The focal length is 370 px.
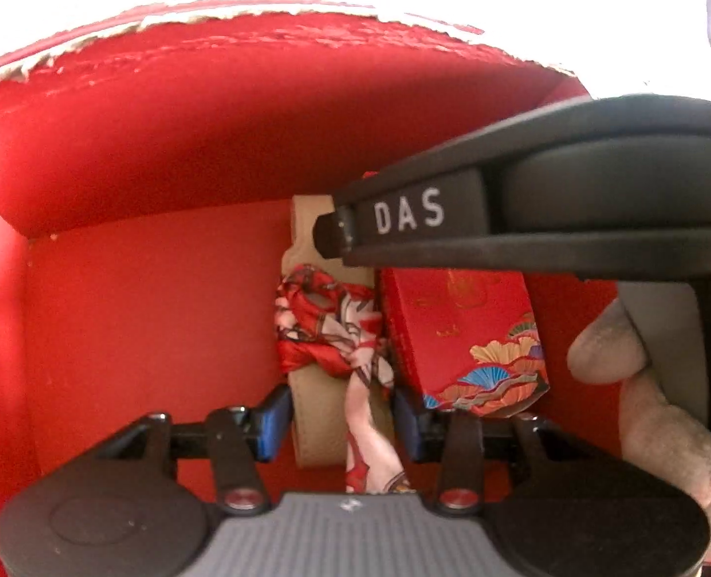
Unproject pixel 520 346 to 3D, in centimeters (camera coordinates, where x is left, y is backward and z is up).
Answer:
(-8.5, -17.2, -2.9)

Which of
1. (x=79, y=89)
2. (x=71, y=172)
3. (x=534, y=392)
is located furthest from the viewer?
(x=534, y=392)

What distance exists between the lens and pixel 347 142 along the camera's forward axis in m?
0.165

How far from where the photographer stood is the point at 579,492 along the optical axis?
5.3 cm

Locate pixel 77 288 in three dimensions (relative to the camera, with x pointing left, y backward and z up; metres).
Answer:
(0.153, -0.159, 0.002)

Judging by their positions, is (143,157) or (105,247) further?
(105,247)

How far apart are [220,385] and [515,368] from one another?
14.7cm

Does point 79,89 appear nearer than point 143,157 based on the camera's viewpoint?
Yes

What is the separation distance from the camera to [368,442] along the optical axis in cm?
12.1

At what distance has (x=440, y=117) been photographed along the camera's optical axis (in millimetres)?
159

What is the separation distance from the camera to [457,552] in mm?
44

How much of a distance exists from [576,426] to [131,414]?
0.228 metres

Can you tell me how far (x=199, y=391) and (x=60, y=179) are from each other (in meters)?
0.125

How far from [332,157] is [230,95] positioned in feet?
0.219

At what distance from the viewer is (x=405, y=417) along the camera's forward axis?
118 millimetres

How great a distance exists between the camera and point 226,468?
0.225 feet

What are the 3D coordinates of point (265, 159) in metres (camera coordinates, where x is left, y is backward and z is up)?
(0.043, -0.164, 0.062)

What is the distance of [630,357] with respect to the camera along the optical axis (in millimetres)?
68

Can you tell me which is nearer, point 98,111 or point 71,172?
point 98,111

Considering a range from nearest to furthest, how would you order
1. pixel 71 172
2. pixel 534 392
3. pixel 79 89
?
pixel 79 89 < pixel 71 172 < pixel 534 392

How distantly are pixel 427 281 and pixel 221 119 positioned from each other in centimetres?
11.6

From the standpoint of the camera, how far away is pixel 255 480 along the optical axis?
65mm

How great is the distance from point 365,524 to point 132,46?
141 mm
